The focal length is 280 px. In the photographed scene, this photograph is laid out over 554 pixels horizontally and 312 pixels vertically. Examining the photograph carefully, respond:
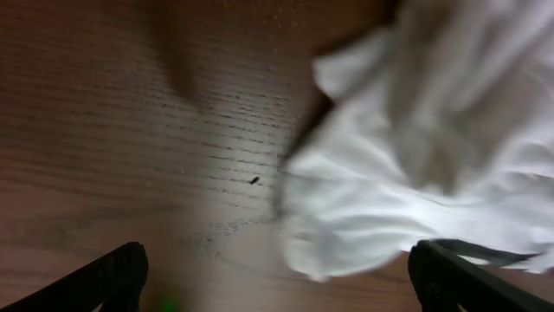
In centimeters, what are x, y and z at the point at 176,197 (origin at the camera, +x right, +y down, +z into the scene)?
(-6.2, 2.4, 16.9)

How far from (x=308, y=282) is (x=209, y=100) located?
0.555 ft

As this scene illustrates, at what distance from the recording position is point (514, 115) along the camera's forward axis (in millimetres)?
142

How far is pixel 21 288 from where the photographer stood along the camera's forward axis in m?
0.20

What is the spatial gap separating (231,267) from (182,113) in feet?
0.41

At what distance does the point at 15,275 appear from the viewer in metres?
0.19

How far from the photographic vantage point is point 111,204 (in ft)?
0.55

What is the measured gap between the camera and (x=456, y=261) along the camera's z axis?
7.5cm

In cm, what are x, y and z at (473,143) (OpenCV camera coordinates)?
(9.7, -0.7, 13.8)

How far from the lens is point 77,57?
0.12 m

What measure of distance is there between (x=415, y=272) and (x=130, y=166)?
0.477ft

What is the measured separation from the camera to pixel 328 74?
0.14m

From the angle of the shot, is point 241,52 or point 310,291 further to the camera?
point 310,291

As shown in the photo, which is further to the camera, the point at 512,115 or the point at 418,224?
the point at 418,224

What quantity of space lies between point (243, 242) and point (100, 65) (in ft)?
0.44

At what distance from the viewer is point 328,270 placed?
215 mm

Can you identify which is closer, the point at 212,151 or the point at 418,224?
the point at 212,151

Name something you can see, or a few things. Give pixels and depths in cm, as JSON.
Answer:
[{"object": "white cloth", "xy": [415, 147], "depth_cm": 14.7}]
